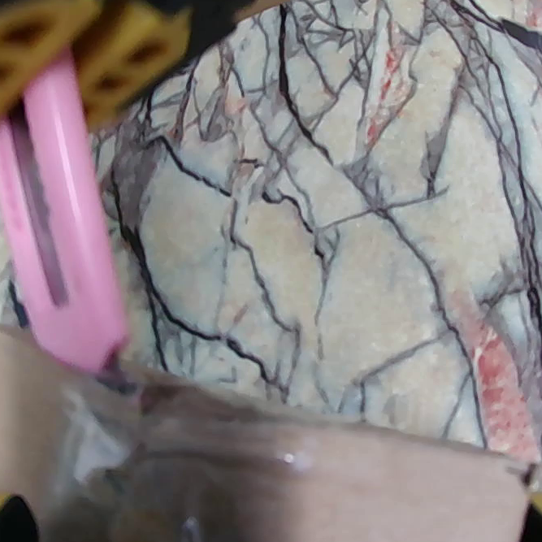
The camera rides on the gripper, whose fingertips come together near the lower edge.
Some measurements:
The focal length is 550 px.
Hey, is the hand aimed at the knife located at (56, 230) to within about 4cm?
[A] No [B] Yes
A
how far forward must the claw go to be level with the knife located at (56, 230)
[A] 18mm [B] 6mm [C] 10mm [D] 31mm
D
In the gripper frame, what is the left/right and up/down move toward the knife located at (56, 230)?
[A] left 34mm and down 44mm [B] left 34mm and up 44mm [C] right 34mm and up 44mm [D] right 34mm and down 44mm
B
